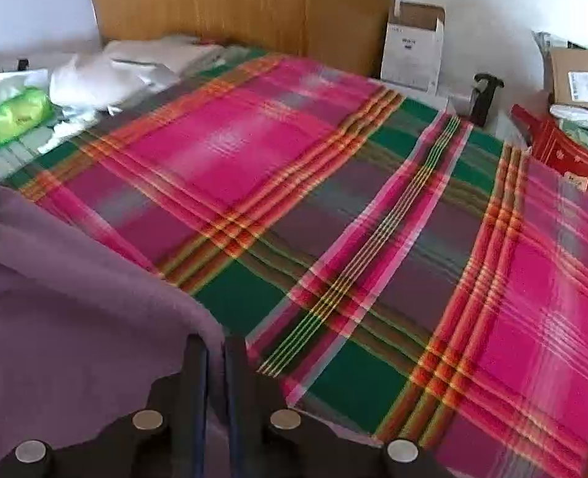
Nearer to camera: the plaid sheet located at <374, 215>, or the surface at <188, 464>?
the surface at <188, 464>

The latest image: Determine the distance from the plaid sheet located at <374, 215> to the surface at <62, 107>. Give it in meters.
0.598 meters

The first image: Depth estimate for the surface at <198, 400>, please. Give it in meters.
0.081 meters

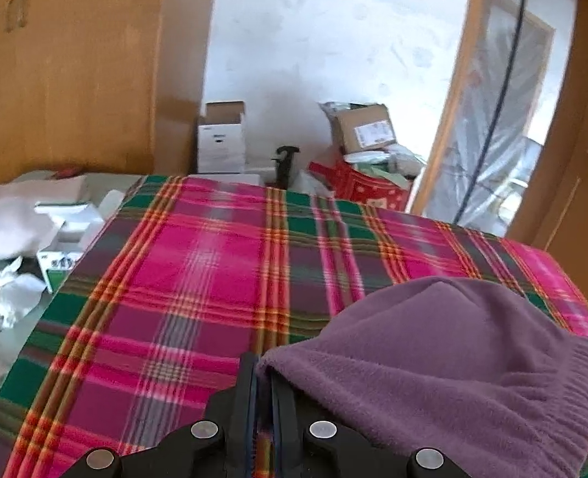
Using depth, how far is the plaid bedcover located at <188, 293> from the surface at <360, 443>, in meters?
0.240 meters

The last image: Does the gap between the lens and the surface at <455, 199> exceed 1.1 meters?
yes

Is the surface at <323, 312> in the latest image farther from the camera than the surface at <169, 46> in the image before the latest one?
no

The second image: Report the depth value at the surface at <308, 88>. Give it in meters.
1.218 meters

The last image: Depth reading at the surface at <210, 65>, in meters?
1.156 meters

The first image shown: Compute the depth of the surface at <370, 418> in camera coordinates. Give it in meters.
0.155 meters

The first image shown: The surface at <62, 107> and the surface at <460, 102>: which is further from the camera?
the surface at <460, 102>

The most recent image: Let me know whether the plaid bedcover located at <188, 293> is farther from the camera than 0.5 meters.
no

